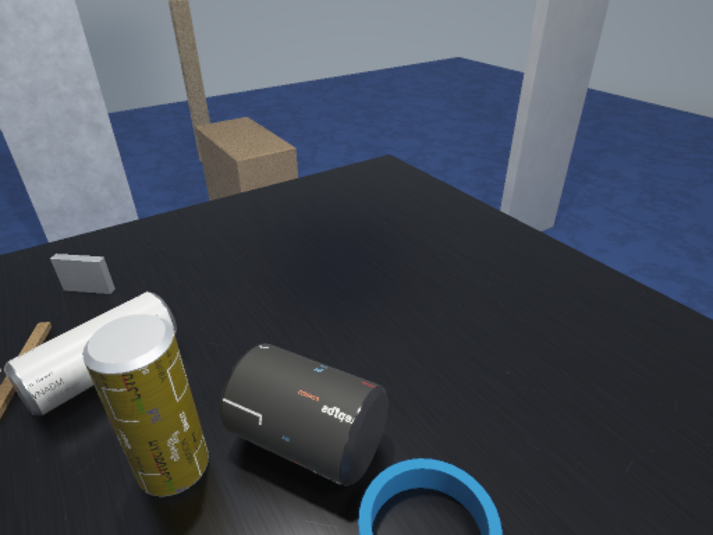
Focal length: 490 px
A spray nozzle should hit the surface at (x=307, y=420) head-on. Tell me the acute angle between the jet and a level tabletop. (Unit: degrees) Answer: Approximately 47 deg.
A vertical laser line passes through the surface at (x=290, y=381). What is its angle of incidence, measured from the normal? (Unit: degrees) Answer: Approximately 11 deg.
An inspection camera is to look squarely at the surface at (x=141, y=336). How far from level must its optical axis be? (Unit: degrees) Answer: Approximately 90 deg.
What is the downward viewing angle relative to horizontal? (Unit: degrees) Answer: Approximately 34 deg.
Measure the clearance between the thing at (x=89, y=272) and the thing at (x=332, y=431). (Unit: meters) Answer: Approximately 0.253 m.
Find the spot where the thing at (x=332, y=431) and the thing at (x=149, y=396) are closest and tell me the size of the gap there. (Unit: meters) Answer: Approximately 0.015 m.
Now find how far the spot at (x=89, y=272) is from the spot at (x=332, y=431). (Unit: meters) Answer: Approximately 0.372 m.
